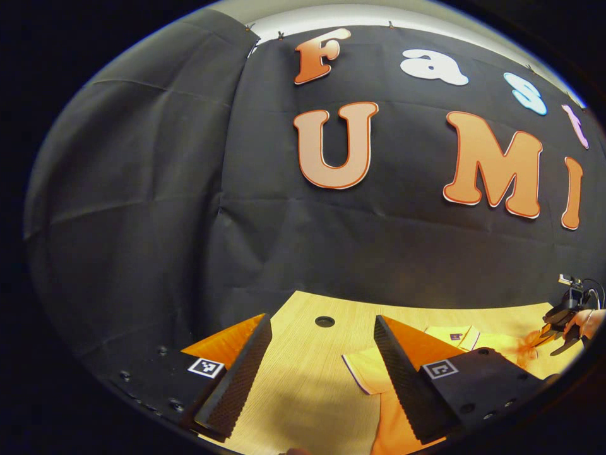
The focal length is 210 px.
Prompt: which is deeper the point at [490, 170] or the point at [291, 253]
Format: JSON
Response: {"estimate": "point at [291, 253]"}

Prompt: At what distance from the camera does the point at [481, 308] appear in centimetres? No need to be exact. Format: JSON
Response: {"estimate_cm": 44}

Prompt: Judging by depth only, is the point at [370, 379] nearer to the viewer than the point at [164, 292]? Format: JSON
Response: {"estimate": true}

